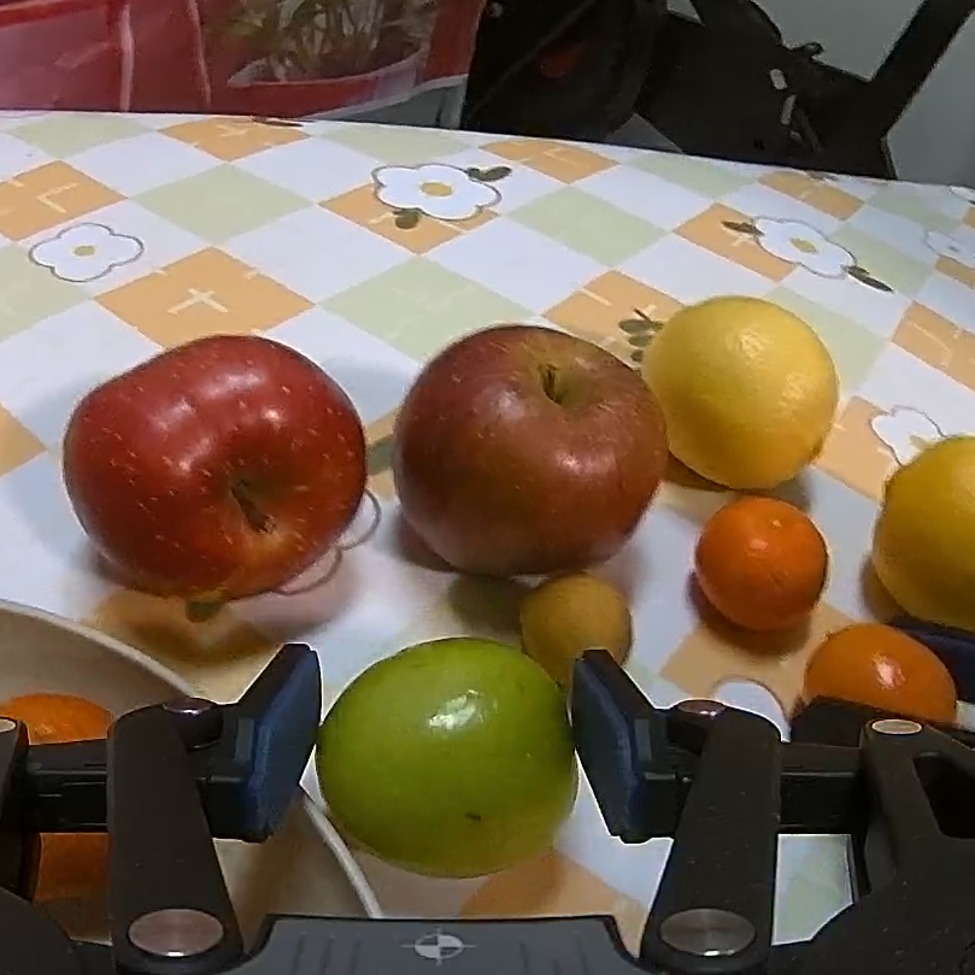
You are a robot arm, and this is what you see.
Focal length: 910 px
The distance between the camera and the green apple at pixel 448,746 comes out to 139 millimeters.
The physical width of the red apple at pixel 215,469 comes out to 65 millimeters.
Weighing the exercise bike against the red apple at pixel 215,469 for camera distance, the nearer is the red apple.
